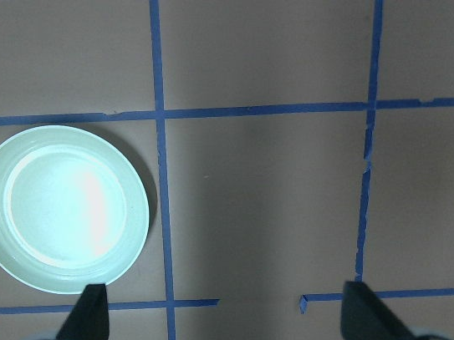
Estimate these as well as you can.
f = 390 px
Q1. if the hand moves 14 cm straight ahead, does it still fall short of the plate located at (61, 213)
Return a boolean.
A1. True

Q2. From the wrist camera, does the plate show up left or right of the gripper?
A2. Left.

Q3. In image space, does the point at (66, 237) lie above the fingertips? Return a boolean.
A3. True.

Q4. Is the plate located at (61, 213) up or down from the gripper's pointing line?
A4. Down.

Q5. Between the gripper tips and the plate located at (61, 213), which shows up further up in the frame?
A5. The plate located at (61, 213).

